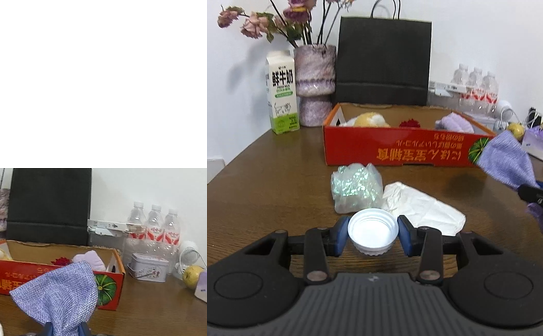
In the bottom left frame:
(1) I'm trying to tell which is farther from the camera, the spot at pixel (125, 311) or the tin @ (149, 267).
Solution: The farther one is the tin @ (149, 267).
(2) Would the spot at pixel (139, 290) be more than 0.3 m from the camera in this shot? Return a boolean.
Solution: true
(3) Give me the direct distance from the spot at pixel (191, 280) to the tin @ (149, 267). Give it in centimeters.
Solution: 13.1 cm or so.
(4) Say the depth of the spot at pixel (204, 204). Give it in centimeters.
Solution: About 63.0 cm from the camera.
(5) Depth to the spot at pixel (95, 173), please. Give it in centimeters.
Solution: Looks like 61.9 cm.
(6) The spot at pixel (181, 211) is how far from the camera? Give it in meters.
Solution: 0.636 m from the camera.
